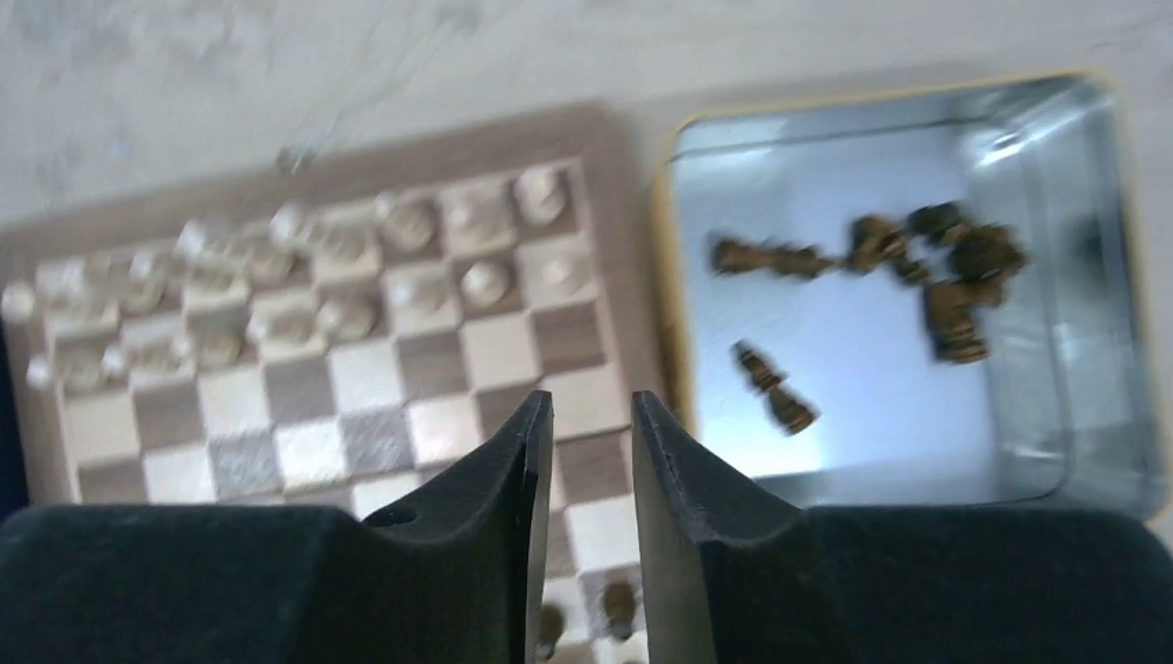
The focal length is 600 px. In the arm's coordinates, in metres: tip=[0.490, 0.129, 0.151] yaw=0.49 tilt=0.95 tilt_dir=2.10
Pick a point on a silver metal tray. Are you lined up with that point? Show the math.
Silver metal tray: pixel (1020, 428)
Spot straight below the gripper: (606, 389)
Gap right in the picture ≈ 0.195 m
Gap up in the picture ≈ -0.019 m
Picture right, in the arm's axes = (cos(yaw), sin(yaw)) = (cos(0.49), sin(0.49)) = (0.882, 0.471)
Picture up, in the arm's axes = (-sin(yaw), cos(yaw)) = (-0.471, 0.882)
Move = gap right · picture right + gap up · picture up = 0.195 · (0.882, 0.471) + (-0.019) · (-0.471, 0.882) = (0.181, 0.075) m
Target = tip + move = (0.490, 0.129) + (0.181, 0.075) = (0.671, 0.204) m
Length of the move = √(0.181² + 0.075²) = 0.196 m
Lined up (within 0.02 m)? 0.196 ≥ 0.02, so no
